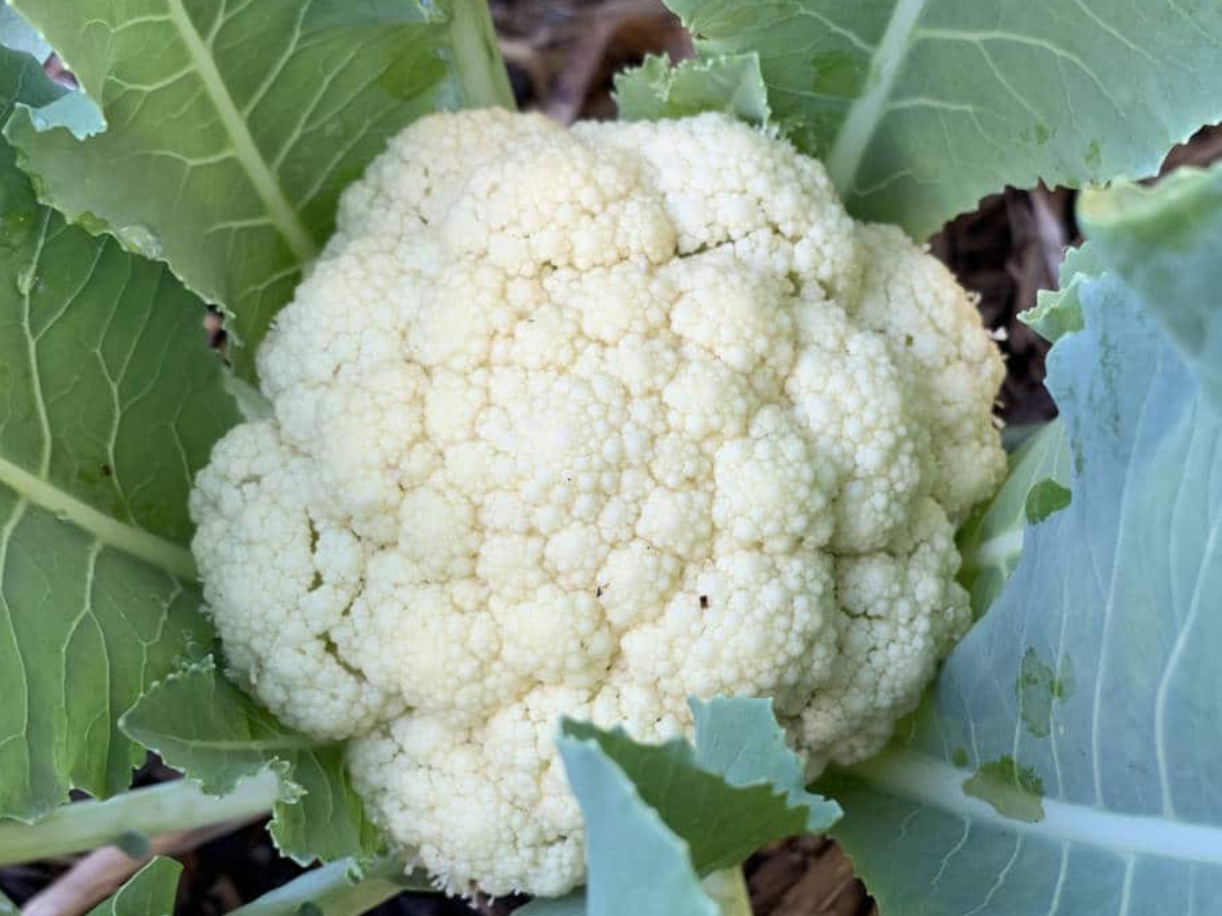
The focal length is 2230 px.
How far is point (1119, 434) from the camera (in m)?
0.41
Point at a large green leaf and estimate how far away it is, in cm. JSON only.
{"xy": [249, 747], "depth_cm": 46.4}
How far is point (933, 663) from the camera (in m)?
0.49
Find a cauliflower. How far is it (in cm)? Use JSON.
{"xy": [592, 470], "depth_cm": 45.6}
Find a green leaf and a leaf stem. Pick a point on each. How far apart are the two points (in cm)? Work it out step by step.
Green leaf: at (720, 780), depth ≈ 37.6 cm
Leaf stem: at (303, 911), depth ≈ 49.6 cm
Difference across the image ≈ 10.2 cm
Depth difference = 49.6 - 37.6 = 12.0 cm
Straight-line distance = √(difference across the image² + depth difference²) = √(10.2² + 12.0²) = 15.7 cm
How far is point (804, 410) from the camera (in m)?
0.48
